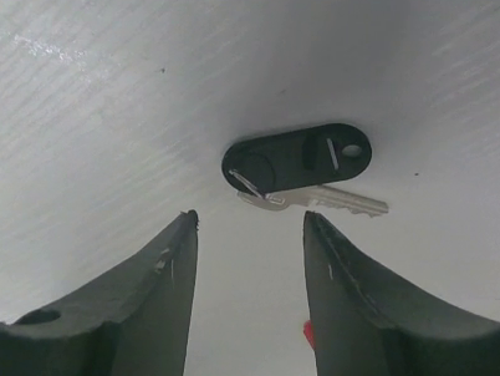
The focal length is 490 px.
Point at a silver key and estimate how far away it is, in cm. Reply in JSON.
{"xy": [319, 194], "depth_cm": 17.5}
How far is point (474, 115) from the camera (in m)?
0.143
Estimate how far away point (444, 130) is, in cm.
14.9
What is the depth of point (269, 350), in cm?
26.8
